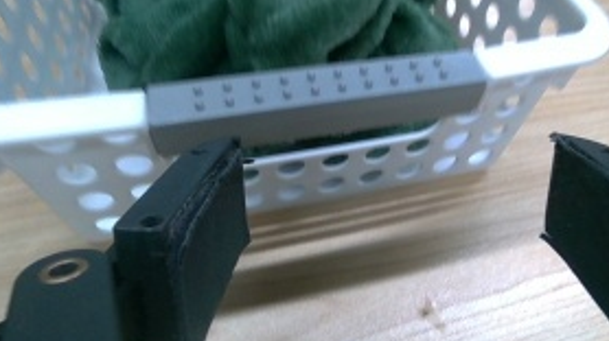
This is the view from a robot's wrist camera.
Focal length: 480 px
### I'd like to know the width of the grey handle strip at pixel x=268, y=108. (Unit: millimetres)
16 millimetres

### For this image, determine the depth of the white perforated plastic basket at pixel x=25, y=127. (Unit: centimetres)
10.0 centimetres

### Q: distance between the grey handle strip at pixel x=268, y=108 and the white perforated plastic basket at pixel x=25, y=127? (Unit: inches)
2.0 inches

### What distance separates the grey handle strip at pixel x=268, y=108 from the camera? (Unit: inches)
4.2 inches

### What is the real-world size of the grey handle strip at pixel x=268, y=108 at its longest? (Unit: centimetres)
8.0 centimetres

